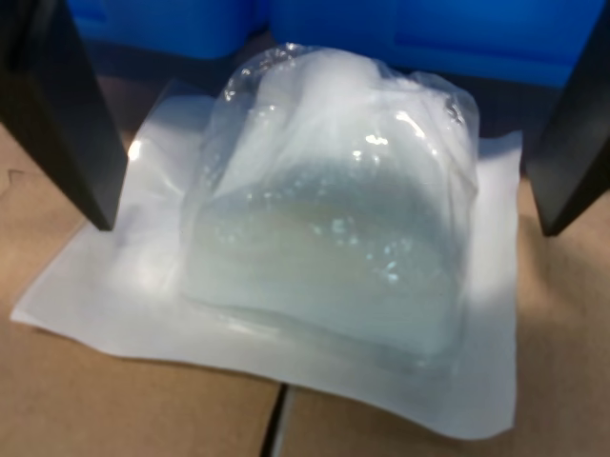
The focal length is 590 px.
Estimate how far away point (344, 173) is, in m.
0.09
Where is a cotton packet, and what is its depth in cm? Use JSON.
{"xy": [324, 220], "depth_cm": 9.1}
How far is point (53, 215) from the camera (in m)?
0.13
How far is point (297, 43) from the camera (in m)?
0.14
